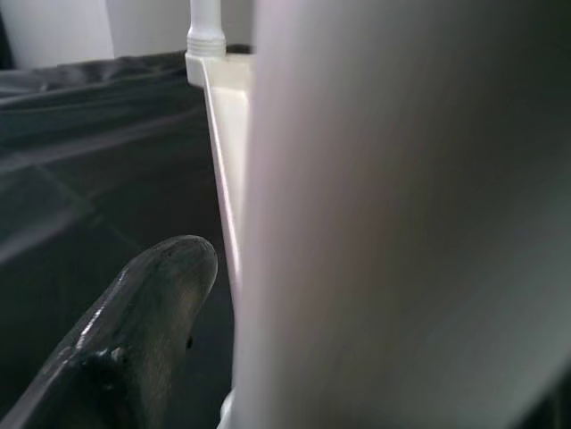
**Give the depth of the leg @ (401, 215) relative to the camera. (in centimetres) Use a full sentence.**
The leg @ (401, 215) sits 7.7 centimetres from the camera.

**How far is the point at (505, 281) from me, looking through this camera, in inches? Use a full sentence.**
The point at (505, 281) sits 2.8 inches from the camera.

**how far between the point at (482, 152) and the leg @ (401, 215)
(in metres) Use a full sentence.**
The distance separating the point at (482, 152) and the leg @ (401, 215) is roughly 0.020 metres.

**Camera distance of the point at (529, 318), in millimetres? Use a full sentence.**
From the viewpoint of this photo, the point at (529, 318) is 70 millimetres away.

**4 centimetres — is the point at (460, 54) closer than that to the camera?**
no

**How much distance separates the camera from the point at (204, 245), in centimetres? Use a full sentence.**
The distance from the camera to the point at (204, 245) is 9.2 centimetres.

